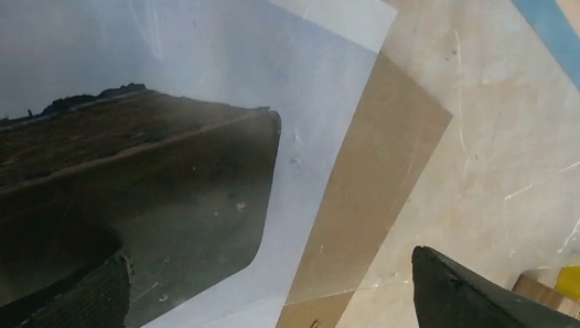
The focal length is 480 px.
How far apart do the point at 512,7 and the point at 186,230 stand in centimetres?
17.9

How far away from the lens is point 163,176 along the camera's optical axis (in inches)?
5.88

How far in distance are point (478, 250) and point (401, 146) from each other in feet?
0.352

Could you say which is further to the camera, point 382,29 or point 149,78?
point 382,29

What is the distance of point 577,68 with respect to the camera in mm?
263

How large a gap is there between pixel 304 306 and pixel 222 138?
91 millimetres

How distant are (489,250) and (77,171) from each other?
238 millimetres

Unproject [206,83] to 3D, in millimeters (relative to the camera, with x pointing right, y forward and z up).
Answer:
(-26, 148, 25)

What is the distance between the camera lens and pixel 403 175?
217mm

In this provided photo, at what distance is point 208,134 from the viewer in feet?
0.505

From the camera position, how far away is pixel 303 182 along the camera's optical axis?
0.183 metres

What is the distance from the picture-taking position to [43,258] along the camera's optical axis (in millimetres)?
136

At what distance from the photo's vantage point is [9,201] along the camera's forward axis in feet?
0.414

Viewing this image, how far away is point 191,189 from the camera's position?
0.512 ft

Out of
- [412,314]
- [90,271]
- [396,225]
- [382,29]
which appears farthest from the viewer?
[412,314]

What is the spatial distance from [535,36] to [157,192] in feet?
0.658

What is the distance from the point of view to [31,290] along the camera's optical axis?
136 mm

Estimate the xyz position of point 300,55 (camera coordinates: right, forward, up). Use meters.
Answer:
(0.003, 0.163, 0.036)

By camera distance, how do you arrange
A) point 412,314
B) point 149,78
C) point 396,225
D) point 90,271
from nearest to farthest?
point 90,271
point 149,78
point 396,225
point 412,314

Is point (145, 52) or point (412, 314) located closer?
point (145, 52)

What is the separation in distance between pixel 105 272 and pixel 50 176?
0.107 ft

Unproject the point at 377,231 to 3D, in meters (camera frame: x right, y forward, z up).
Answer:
(0.040, 0.219, -0.031)

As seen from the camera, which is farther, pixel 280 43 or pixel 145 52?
pixel 280 43
